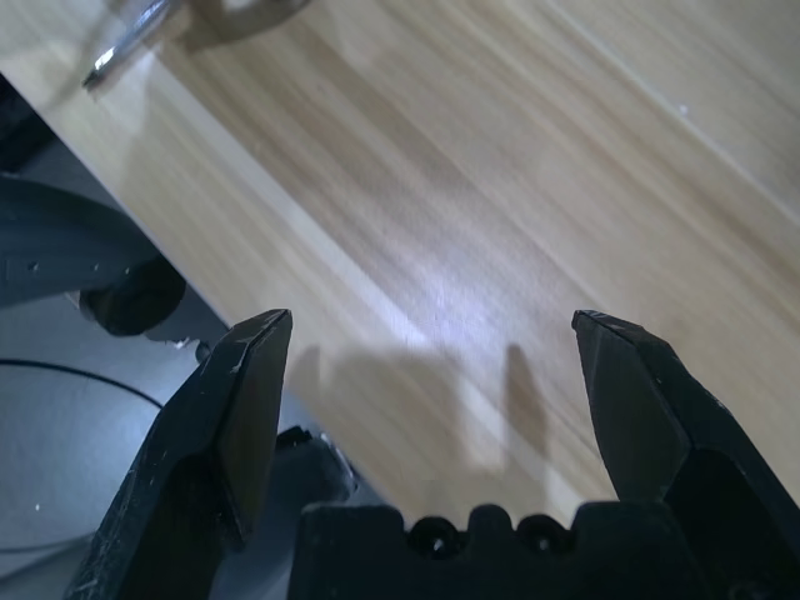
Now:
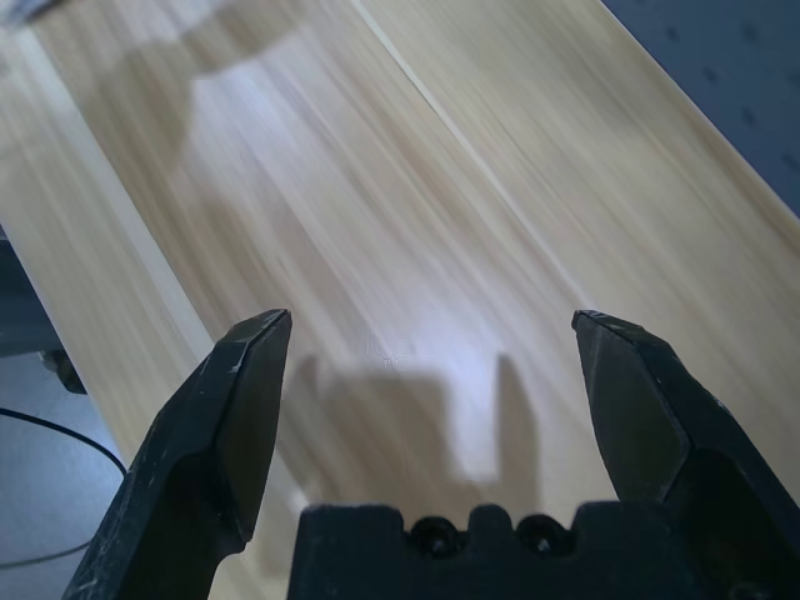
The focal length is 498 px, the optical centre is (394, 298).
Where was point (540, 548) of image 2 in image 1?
on the gripper
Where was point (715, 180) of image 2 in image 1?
out of view
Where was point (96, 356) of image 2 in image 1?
[159, 211]
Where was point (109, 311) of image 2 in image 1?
[161, 167]
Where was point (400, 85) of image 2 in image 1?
out of view
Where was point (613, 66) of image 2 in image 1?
out of view
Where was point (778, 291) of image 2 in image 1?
out of view
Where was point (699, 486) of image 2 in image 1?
on the gripper
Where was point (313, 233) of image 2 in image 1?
[348, 55]
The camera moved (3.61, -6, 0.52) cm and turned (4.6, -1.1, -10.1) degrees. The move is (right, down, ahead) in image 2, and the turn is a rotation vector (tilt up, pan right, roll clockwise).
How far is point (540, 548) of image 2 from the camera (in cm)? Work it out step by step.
Same point in image 1: it moves with the camera, so can't triangulate
Depth by eye ≈ 6.0 cm
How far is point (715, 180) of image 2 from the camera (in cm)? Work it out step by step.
Same point in image 1: out of view, so can't triangulate
Depth by eye ≈ 21.0 cm
